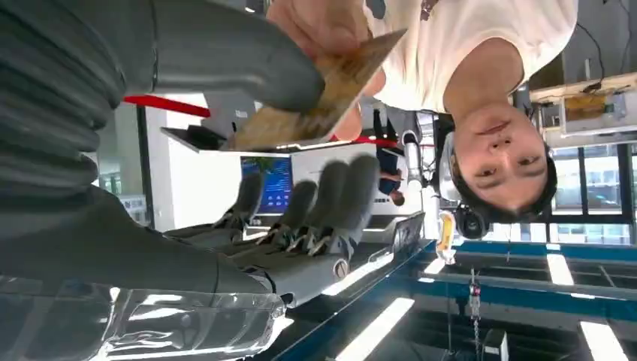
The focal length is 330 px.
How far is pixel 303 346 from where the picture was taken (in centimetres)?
270.1

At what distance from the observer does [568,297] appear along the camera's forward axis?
3360 millimetres

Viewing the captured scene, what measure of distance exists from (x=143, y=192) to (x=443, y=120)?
317.8 centimetres

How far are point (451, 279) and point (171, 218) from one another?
135.41 inches

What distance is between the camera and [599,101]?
210.0 cm

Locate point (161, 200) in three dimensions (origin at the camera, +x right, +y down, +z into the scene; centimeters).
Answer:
(-166.6, 18.1, 342.4)

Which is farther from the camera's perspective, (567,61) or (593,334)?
(593,334)

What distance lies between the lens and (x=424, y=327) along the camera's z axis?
11.303 ft

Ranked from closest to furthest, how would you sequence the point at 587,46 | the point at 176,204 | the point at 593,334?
the point at 587,46 < the point at 593,334 < the point at 176,204

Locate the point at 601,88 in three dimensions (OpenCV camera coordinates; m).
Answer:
(1.664, -0.561, 1.897)

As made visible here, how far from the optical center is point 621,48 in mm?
1848

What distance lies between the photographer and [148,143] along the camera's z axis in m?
3.46

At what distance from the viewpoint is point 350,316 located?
11.301ft

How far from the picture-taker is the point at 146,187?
3534 millimetres

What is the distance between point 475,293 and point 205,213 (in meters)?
2.79

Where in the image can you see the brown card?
[323, 98]

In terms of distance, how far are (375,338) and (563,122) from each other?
222.6 centimetres

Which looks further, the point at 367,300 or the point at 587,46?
the point at 367,300
